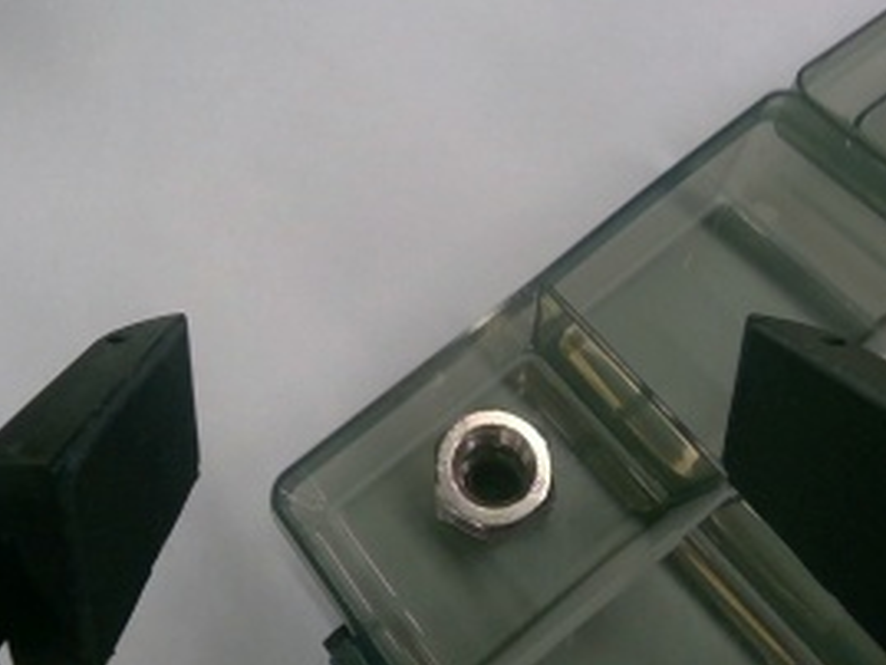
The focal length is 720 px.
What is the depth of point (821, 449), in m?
0.081
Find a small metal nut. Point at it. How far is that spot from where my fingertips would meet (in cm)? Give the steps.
Where the fingertips would meet: at (450, 367), depth ~ 11.2 cm
Small metal nut: at (495, 452), depth ~ 15.8 cm
Ahead = object depth - fingertip depth = 15.8 - 11.2 = 4.6 cm
Right of the fingertips ~ 1.4 cm
Down from the fingertips ~ 2.2 cm
Straight-line distance = sqrt(ahead**2 + right**2 + down**2) = sqrt(4.6**2 + 1.4**2 + 2.2**2) = 5.3 cm
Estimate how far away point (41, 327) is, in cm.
19.2
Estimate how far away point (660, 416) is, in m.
0.144
